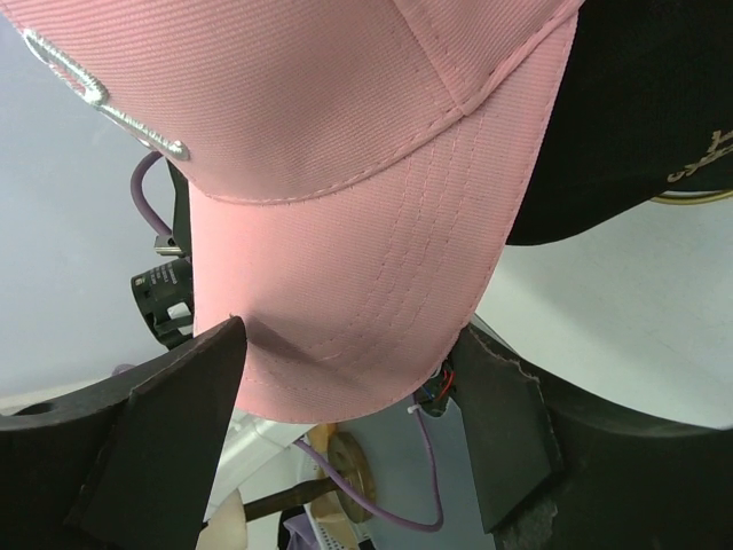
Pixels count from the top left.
(1) How far across, left or right, is the pink cap at 355,140 from the jaws?
Solution: 0.4 cm to the right.
(2) How far across, left or right, is the pink brim at 355,285 from the jaws?
Solution: 0.3 cm to the right.
(3) How far must the jaws travel forward to reach the level of the pink cap at 355,140?
Solution: 0.5 cm.
